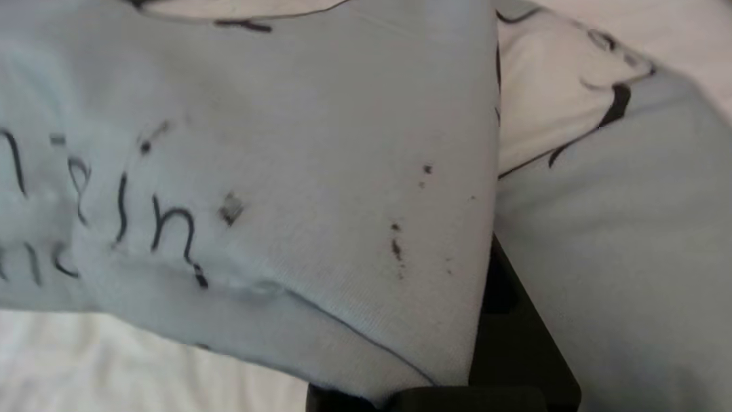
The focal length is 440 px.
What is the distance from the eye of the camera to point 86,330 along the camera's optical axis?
0.45 metres

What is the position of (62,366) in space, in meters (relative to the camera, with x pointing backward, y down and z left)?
(-0.436, 0.154, 0.292)

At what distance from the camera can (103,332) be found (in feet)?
1.48

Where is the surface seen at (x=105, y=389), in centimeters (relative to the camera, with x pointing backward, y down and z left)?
(-42.4, 17.2, 24.4)

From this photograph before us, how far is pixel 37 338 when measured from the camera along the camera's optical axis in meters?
0.45

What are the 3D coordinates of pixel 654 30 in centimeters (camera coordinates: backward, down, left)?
(-52.7, -21.8, -35.7)

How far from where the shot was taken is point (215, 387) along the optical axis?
1.383 feet

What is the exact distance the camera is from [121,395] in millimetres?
420

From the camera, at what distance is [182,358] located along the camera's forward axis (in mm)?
436

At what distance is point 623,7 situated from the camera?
0.55 metres

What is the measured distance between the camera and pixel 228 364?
1.415 ft

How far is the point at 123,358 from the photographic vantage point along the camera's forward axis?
438mm
